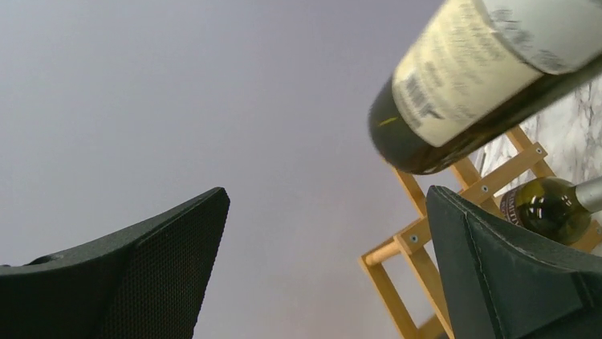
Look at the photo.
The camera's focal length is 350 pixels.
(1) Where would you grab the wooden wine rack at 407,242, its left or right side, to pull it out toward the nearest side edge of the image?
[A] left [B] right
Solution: B
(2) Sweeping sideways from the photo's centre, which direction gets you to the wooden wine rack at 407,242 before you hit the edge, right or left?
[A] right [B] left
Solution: A
